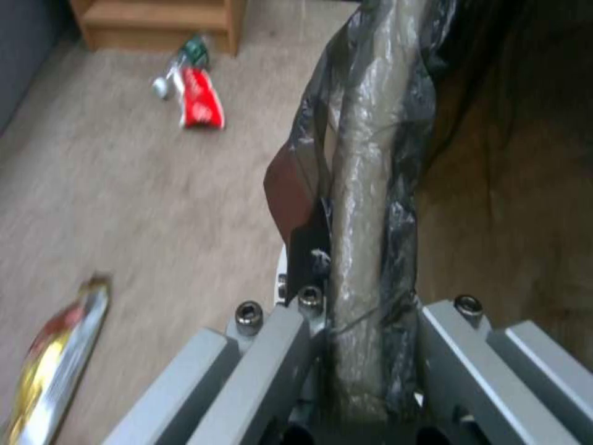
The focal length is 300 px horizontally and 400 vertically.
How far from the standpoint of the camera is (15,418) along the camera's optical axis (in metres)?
0.336

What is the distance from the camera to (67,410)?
372 mm

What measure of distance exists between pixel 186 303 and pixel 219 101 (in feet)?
1.195

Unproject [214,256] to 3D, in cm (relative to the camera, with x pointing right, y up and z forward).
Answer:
(-13.3, -3.8, 49.2)

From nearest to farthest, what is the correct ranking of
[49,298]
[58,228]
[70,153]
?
[49,298], [58,228], [70,153]

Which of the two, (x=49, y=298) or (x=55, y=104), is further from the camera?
(x=55, y=104)

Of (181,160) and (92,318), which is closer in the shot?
(92,318)

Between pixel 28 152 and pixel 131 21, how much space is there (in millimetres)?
337

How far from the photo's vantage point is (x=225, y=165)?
0.596m

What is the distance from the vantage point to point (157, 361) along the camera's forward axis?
407mm

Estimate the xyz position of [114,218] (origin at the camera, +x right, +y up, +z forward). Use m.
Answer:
(-0.317, 0.010, 0.522)

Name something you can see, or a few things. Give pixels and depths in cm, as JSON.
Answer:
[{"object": "red wrapper", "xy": [201, 106], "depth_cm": 63.3}, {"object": "shiny red-and-yellow wrapper", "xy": [52, 365], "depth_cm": 36.4}]

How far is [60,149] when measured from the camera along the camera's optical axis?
1.970 feet

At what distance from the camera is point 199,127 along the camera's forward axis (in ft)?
2.128

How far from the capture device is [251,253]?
0.498 m

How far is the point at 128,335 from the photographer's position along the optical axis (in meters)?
0.422

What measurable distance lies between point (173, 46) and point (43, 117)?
32.1cm

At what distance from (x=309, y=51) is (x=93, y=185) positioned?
1.911 feet
